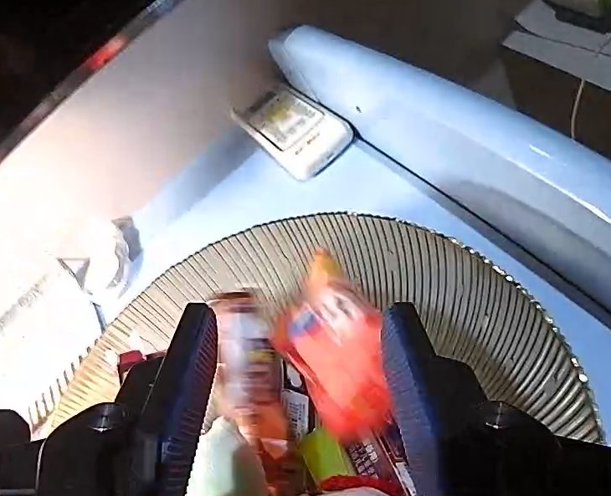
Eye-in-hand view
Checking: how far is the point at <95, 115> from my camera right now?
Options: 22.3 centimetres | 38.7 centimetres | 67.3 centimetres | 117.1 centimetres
38.7 centimetres
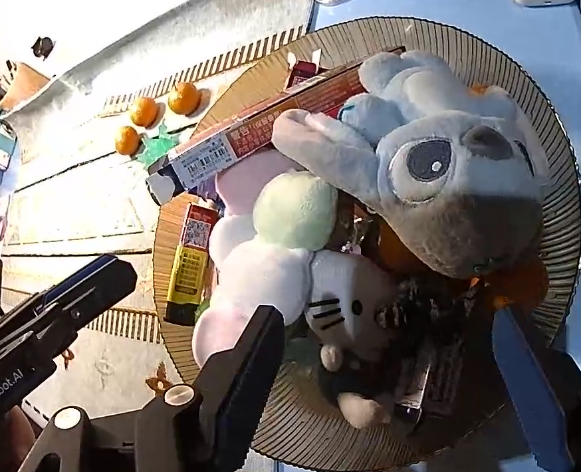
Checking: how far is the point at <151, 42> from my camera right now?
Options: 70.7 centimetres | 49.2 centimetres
49.2 centimetres
